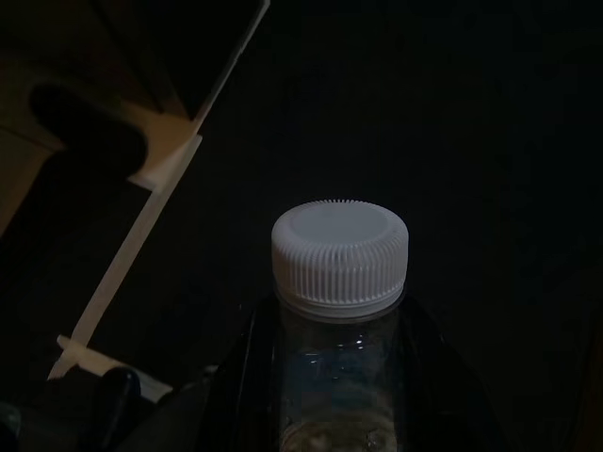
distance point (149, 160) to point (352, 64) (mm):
351
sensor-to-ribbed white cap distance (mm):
67
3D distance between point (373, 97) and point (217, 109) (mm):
245
